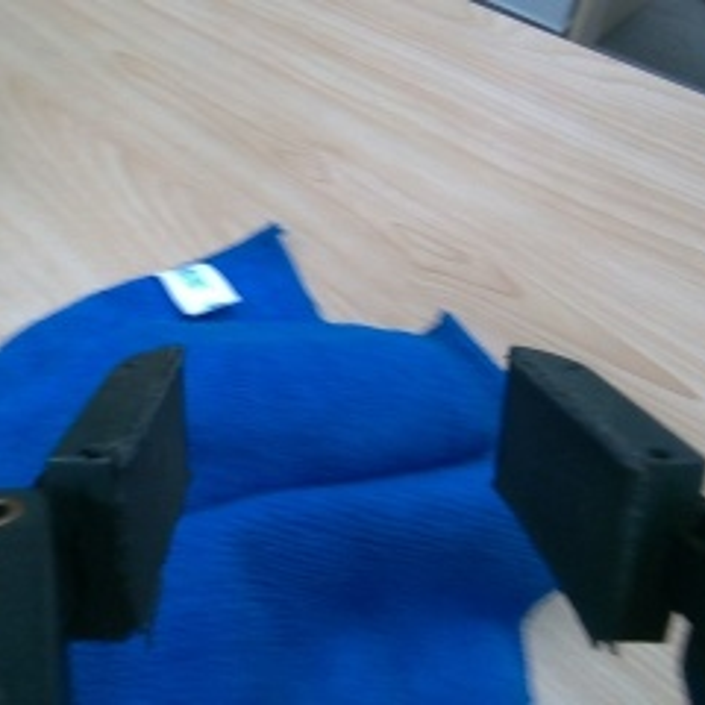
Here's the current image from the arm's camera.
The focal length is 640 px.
When the small white tag at column 198, row 286 is dragged toward the photo's centre, which side of it leads, right or left?
=> right
With pixel x increasing to the right, is the small white tag at column 198, row 286's x-coordinate minus the image centre's x positive or negative?
=> negative
